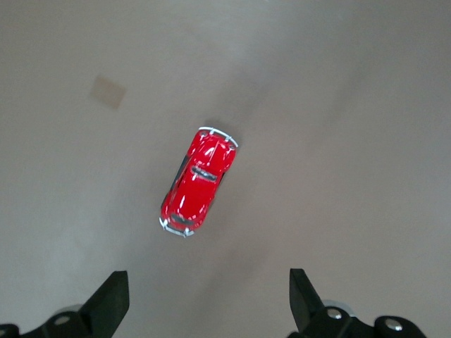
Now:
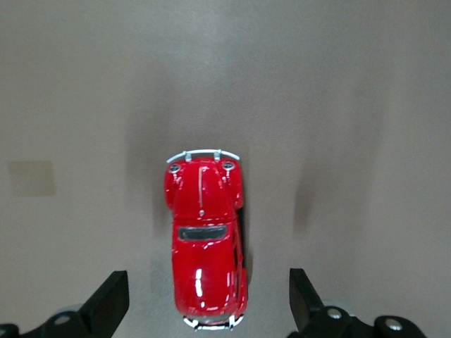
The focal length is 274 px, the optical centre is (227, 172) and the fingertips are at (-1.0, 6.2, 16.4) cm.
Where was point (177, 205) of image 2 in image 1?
[196, 155]
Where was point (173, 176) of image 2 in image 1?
[200, 138]
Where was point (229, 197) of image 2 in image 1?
[224, 164]
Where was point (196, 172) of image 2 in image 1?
[214, 144]
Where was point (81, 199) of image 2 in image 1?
[132, 121]
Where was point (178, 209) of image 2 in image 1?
[196, 157]
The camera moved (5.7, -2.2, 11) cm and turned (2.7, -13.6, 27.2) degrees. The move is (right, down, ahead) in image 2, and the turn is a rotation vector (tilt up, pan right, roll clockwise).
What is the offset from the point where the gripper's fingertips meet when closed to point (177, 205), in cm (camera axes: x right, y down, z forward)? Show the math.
Match in image 1: (196, 155)
Lens distortion: small
Without the rotation = (196, 155) rotated by (-2.7, 13.6, -27.2) degrees = (258, 168)
Parallax in x = 258 - 177 = 81 px
Pixels from centre = 258 - 227 = 31 px
Depth = (focal length · move right - pixels from centre · move ahead) / parallax = (274 · 5.7 - 31 · 11) / 81 = (1561.8 - 341) / 81 = 1220.8 / 81 = 15.1 cm
Right of the camera = (x - centre x) · depth / focal length = (177 - 227) · 15.1 / 274 = -2.8 cm
Down from the camera = (y - centre y) · depth / focal length = (205 - 172) · 15.1 / 274 = 1.8 cm
Offset = (right, down, depth) - fingertips = (-2.8, 1.8, 15.1) - (-1.0, 6.2, 16.4) = (-1.8, -4.4, -1.3) cm
Between the fingers? no
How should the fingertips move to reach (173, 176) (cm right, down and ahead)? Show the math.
Match in image 1: (200, 138)
Lens distortion: small
Without the rotation = (200, 138) rotated by (-2.7, 13.6, -27.2) degrees = (253, 151)
Parallax in x = 253 - 173 = 80 px
Pixels from centre = 253 - 227 = 26 px
Depth = (focal length · move right - pixels from centre · move ahead) / parallax = (274 · 5.7 - 26 · 11) / 80 = (1561.8 - 286) / 80 = 1275.8 / 80 = 15.9 cm
Right of the camera = (x - centre x) · depth / focal length = (173 - 227) · 15.9 / 274 = -3.1 cm
Down from the camera = (y - centre y) · depth / focal length = (176 - 172) · 15.9 / 274 = 0.2 cm
Offset = (right, down, depth) - fingertips = (-3.1, 0.2, 15.9) - (-1.0, 6.2, 16.4) = (-2.1, -6.0, -0.5) cm
Between the fingers? no
